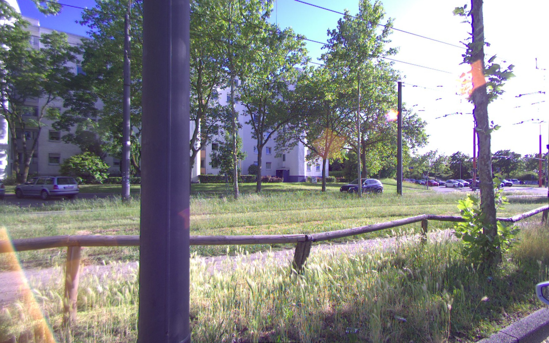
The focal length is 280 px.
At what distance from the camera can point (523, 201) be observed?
53.1ft

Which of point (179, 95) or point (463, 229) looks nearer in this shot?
point (179, 95)

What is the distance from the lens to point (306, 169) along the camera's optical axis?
192 feet

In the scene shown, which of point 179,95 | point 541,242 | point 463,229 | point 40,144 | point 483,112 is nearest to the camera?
point 179,95

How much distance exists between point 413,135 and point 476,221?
1293 inches

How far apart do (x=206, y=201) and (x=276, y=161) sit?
42618mm

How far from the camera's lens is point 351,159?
4900cm

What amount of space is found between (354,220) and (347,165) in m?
41.0

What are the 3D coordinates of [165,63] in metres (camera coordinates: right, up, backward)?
(-0.72, 0.69, -1.82)

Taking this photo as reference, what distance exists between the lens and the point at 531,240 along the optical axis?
511 centimetres

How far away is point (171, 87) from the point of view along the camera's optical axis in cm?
184

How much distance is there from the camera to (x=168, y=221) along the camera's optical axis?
7.74 meters

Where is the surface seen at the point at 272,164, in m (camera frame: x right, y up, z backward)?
(-0.89, 1.70, -53.48)

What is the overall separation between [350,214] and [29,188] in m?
19.8

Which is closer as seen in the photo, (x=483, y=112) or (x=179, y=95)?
(x=179, y=95)

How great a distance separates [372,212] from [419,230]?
9.86 ft

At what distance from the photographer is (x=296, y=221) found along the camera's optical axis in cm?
849

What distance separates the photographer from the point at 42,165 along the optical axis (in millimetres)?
34176

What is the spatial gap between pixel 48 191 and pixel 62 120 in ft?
37.2

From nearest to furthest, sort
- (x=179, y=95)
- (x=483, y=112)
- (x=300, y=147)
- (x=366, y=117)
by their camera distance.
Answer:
1. (x=179, y=95)
2. (x=483, y=112)
3. (x=366, y=117)
4. (x=300, y=147)

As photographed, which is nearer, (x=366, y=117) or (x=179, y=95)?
(x=179, y=95)

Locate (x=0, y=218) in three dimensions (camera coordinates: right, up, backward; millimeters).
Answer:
(-7911, -1246, -8052)

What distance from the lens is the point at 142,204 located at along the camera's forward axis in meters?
12.5
